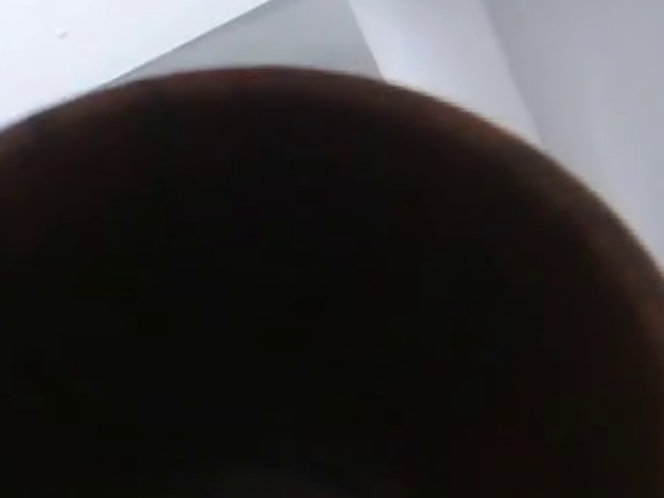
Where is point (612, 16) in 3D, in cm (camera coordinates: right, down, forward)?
(15.6, -13.0, 55.4)

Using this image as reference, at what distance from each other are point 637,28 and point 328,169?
498 mm

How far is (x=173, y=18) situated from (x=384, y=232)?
0.363 meters

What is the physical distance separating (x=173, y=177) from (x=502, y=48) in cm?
47.6

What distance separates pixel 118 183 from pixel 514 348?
0.140 ft

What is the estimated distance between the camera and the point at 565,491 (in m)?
0.095

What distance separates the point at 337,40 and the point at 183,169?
0.529 m

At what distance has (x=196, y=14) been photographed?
0.451 meters

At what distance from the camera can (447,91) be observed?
0.534m

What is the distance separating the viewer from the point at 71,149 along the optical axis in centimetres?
9.1

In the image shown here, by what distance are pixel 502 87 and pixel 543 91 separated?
2.6 cm

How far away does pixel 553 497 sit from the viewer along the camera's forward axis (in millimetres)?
97

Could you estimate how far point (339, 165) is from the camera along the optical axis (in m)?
0.097

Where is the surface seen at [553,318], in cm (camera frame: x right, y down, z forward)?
(2.0, 0.6, 9.3)

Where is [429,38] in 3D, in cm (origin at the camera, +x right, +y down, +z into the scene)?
(5.4, -11.6, 53.4)

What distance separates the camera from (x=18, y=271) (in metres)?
0.094

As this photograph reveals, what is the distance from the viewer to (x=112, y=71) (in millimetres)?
475

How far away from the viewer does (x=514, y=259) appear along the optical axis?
0.312ft
